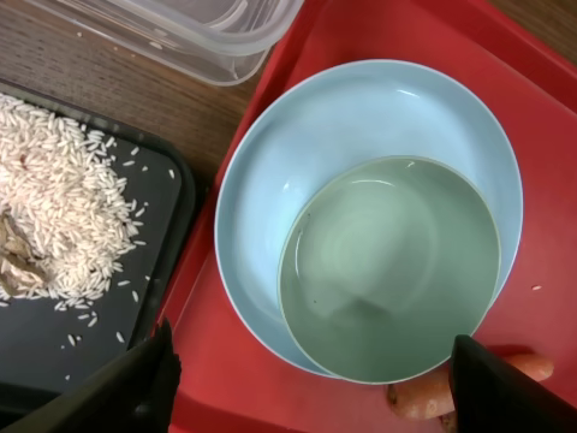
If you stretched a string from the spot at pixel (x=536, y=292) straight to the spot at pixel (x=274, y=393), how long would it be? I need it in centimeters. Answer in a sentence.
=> The segment joining the spot at pixel (x=536, y=292) and the spot at pixel (x=274, y=393) has a length of 19.7 centimeters.
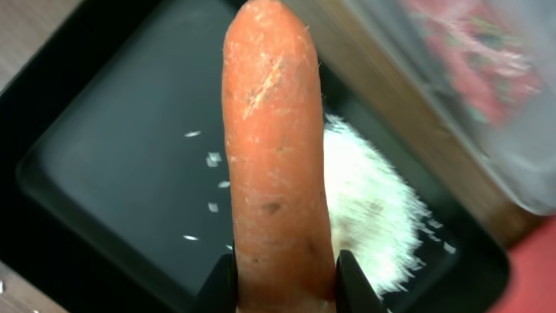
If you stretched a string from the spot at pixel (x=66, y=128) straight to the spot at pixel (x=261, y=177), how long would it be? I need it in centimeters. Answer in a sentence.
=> The segment joining the spot at pixel (x=66, y=128) and the spot at pixel (x=261, y=177) has a length of 17.3 centimeters.
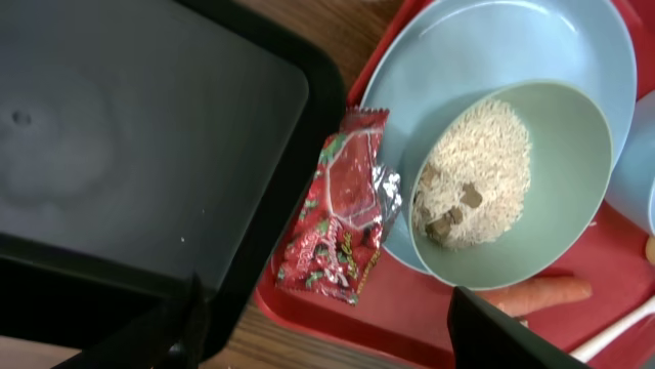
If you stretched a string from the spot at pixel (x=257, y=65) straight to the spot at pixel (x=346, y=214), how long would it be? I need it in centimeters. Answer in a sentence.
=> The segment joining the spot at pixel (x=257, y=65) and the spot at pixel (x=346, y=214) has a length of 9.2 centimeters.
